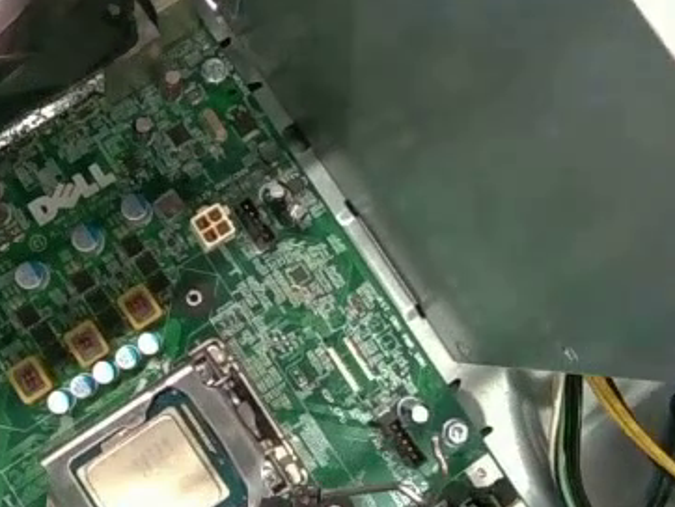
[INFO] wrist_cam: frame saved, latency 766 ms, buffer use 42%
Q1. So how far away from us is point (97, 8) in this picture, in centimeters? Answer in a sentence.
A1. I'd say 15.1 cm.

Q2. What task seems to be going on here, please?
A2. Working inside a desktop computer.

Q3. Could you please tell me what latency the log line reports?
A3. The log line reports a latency of 766 ms.

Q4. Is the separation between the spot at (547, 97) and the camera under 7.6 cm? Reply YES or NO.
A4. NO

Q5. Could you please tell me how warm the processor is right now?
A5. I can't tell its temperature from a photo.

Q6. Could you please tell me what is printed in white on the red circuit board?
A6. The board is green; it says DELL.

